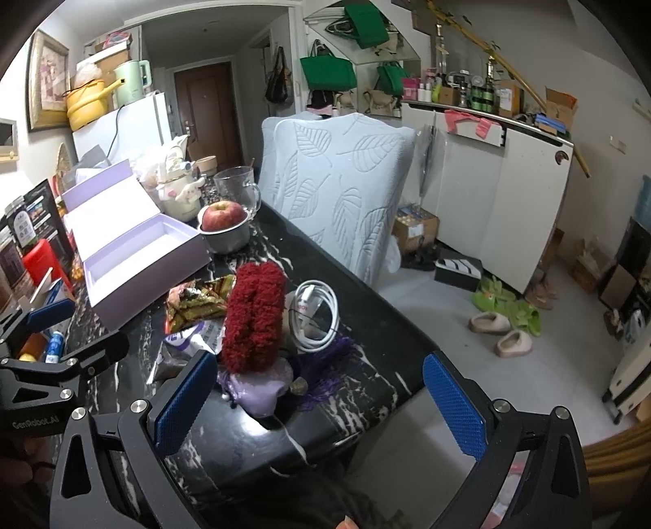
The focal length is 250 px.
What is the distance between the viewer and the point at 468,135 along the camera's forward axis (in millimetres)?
1019

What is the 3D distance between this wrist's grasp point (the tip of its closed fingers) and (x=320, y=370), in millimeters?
122

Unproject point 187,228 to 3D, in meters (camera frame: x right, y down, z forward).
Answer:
(-0.245, -0.092, 0.410)

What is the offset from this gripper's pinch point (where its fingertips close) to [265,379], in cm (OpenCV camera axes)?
(-4.8, 5.0, 6.9)

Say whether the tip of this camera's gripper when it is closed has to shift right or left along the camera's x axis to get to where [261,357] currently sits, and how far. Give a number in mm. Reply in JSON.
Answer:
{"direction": "left", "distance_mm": 49}

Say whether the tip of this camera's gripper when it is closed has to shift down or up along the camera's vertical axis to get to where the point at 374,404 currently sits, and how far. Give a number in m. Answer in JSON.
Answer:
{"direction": "down", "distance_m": 0.083}

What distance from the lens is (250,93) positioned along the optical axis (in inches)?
108.87

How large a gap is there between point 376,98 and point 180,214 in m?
2.33

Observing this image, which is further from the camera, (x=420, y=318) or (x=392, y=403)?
(x=420, y=318)

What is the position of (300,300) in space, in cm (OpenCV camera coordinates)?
(-2.1, 2.3, 25.2)

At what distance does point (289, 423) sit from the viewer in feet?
0.66

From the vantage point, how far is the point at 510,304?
116.3 cm

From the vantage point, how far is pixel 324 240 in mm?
578

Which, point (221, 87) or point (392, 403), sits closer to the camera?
point (392, 403)

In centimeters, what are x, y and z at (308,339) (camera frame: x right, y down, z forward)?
(-1.1, 5.6, 22.4)

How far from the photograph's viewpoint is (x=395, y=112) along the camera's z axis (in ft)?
6.75

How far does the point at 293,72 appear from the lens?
1.53 metres

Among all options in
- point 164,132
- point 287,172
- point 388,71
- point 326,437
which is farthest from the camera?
point 388,71

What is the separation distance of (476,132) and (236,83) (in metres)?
3.60

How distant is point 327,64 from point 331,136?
161.8 cm

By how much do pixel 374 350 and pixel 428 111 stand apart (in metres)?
1.62

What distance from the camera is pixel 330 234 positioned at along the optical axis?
561mm

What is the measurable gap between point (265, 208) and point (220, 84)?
382.9 cm

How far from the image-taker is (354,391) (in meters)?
0.22

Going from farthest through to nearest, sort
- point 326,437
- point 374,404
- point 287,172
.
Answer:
point 287,172, point 374,404, point 326,437

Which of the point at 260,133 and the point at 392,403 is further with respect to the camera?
the point at 260,133
